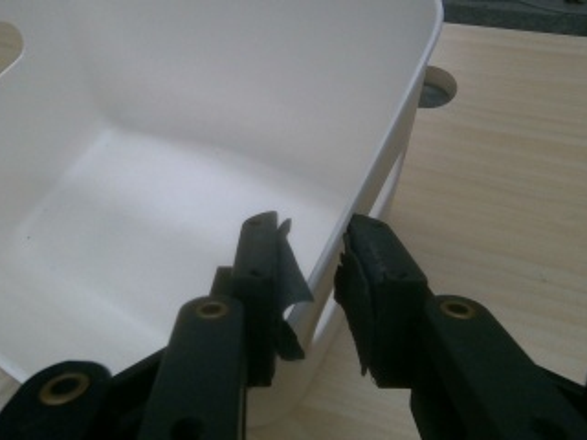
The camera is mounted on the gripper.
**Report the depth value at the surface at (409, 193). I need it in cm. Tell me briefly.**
Somewhere near 26.9 cm.

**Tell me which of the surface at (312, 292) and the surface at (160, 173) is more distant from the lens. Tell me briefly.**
The surface at (160, 173), it's more distant.

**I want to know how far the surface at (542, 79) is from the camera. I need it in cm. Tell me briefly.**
It's 30.4 cm away.

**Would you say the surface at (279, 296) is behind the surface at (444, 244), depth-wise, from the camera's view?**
no

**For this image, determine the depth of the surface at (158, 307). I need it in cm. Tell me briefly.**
Maybe 24.4 cm.

